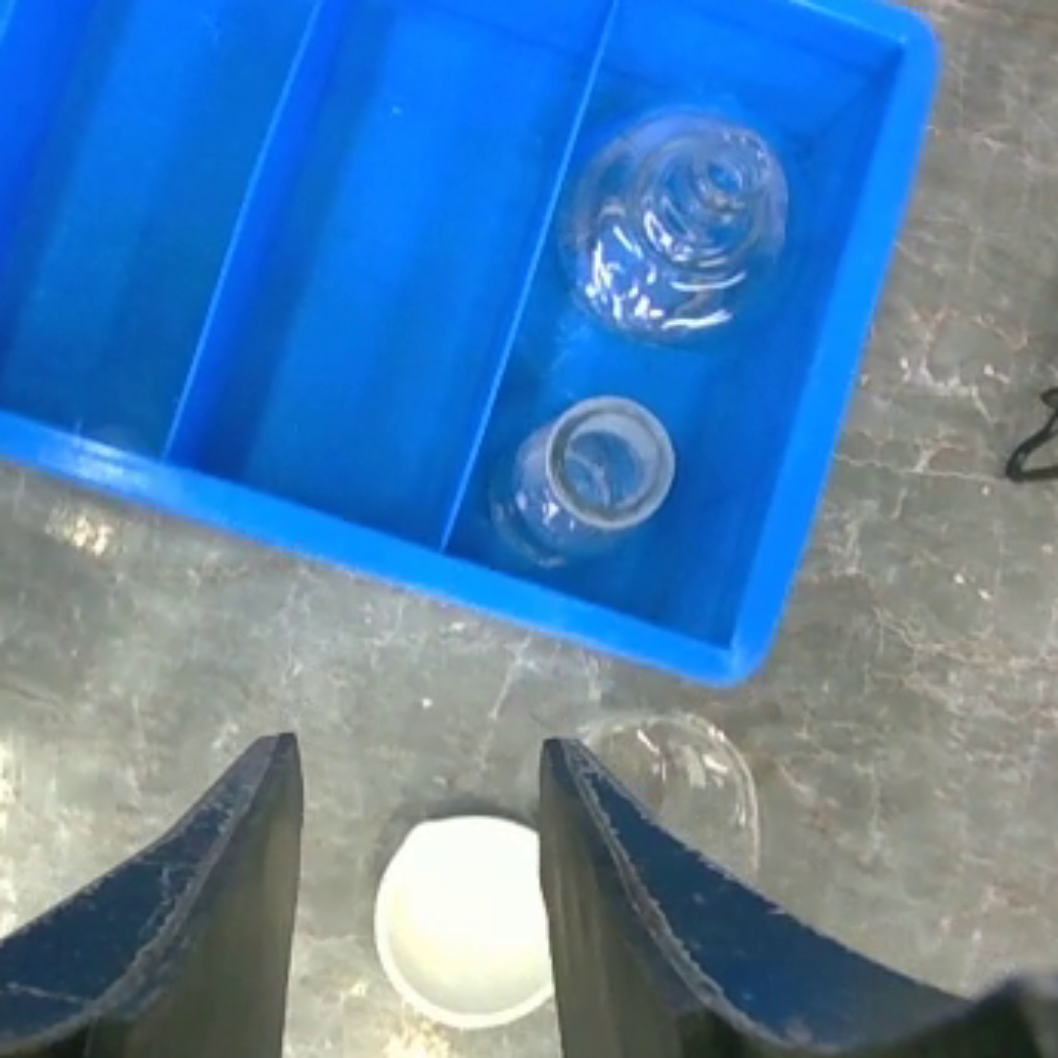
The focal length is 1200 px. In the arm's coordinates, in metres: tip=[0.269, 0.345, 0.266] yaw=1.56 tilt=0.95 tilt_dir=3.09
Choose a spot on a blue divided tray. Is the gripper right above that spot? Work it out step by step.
Blue divided tray: pixel (139, 179)
Going straight down, the gripper lands at: (377, 721)
Error right in the picture: about -0.080 m
Error up in the picture: about 0.179 m
Picture right, in the arm's axes = (cos(yaw), sin(yaw)) = (cos(1.56), sin(1.56)) = (0.011, 1.000)
Picture up, in the arm's axes = (-sin(yaw), cos(yaw)) = (-1.000, 0.011)
Move = error right * picture right + error up * picture up = -0.080 * (0.011, 1.000) + 0.179 * (-1.000, 0.011) = (-0.180, -0.078) m
Goal = tip + move = (0.269, 0.345) + (-0.180, -0.078) = (0.089, 0.267) m
Distance to move = sqrt((-0.180)^2 + (-0.078)^2) = 0.196 m
Lined up (within 0.02 m)? 0.196 >= 0.02, so no
